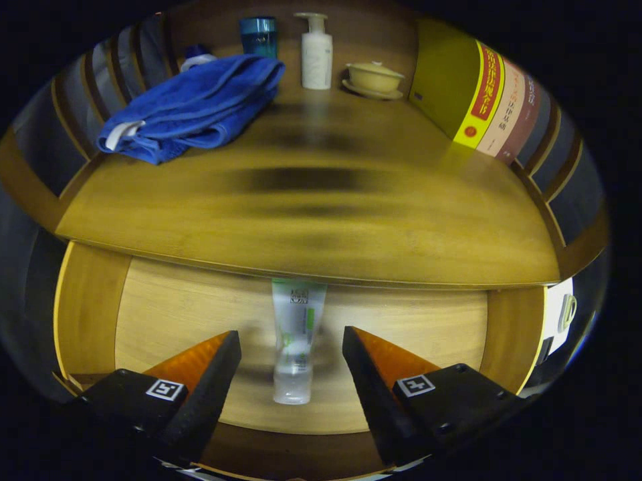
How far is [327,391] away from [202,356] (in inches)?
5.68

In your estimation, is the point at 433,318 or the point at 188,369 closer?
the point at 188,369

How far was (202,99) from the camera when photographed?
0.379 feet

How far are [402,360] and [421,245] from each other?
0.243 ft

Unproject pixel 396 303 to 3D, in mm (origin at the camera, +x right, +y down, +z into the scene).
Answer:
(83, 76, 218)

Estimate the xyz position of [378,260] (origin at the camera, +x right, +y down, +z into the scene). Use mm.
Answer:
(31, 12, 112)

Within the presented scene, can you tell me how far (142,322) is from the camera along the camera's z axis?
175 mm

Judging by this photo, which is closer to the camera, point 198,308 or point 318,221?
point 318,221

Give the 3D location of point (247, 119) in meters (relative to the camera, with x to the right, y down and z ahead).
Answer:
(-0.060, -0.123, 0.156)

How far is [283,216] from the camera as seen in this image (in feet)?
0.398

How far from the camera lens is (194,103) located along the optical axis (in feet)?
0.374

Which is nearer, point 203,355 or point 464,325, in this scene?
point 203,355

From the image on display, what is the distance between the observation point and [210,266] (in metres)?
0.107

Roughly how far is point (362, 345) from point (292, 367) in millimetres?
88

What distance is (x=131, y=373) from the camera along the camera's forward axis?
1.86 inches

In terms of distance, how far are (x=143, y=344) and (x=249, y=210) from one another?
9.01 inches

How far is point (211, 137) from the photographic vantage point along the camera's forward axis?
0.141m

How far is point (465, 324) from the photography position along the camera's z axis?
0.681 ft

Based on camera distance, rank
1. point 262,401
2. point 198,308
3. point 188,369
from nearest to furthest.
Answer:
point 188,369, point 262,401, point 198,308

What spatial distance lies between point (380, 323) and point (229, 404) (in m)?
0.188

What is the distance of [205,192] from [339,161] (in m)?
0.097

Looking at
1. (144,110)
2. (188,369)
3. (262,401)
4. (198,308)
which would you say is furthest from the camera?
(198,308)

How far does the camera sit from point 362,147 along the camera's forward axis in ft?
0.543
